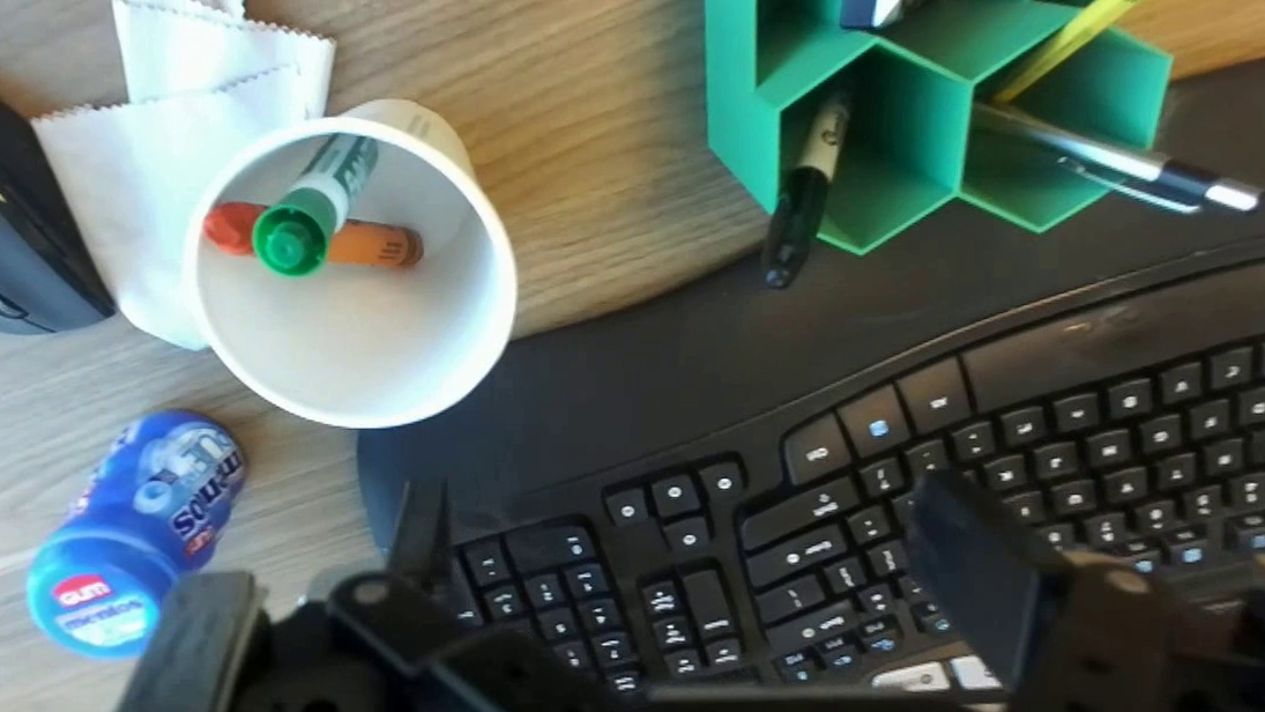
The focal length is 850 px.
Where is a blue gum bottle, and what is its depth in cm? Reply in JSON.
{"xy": [140, 525], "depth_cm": 30.6}
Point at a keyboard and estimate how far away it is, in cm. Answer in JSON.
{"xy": [832, 454], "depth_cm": 33.9}
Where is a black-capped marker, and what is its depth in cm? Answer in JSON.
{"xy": [808, 191], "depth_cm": 23.5}
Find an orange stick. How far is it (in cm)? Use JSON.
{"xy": [380, 244], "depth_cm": 29.0}
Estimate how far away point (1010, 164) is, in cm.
26.2
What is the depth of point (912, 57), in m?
0.23
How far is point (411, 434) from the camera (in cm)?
35.8
